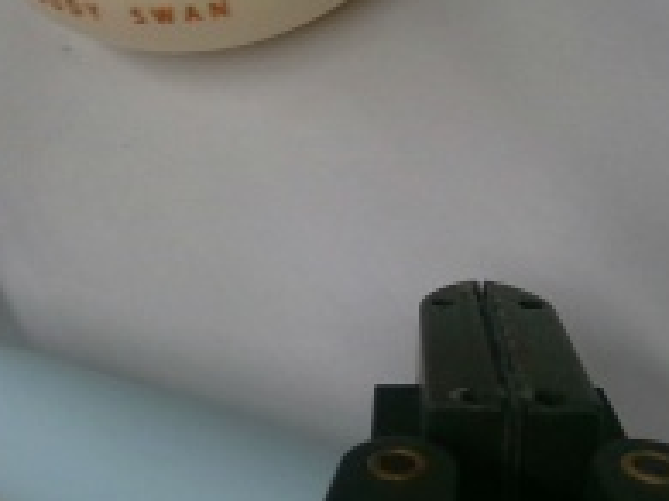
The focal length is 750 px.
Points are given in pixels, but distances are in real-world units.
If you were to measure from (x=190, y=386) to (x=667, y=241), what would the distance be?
83 millimetres

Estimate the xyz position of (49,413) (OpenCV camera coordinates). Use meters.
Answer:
(-0.045, 0.026, 0.121)

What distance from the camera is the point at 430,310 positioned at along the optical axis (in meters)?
0.09

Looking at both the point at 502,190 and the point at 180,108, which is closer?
the point at 502,190

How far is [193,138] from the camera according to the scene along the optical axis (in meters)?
0.15

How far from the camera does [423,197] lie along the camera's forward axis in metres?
0.13

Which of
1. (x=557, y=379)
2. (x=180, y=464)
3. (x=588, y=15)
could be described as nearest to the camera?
(x=557, y=379)

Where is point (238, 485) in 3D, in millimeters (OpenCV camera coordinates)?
(-15, 36, 115)

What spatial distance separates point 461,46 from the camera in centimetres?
14.2

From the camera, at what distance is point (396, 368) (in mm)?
120

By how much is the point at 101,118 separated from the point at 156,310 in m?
0.04

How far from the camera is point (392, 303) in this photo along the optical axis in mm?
125

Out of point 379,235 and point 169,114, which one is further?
point 169,114

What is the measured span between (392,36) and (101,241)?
0.07 m

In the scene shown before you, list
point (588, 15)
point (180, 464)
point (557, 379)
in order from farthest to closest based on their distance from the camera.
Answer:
point (588, 15) > point (180, 464) > point (557, 379)

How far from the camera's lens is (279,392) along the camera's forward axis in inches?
4.88

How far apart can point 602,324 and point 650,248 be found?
0.01m

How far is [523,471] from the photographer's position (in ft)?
0.23

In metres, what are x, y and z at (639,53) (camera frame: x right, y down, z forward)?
(0.055, -0.036, 0.132)

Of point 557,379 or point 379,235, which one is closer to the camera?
point 557,379

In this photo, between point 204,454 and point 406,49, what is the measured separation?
0.272ft

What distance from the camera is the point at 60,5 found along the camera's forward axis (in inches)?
5.57

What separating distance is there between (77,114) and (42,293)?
38mm
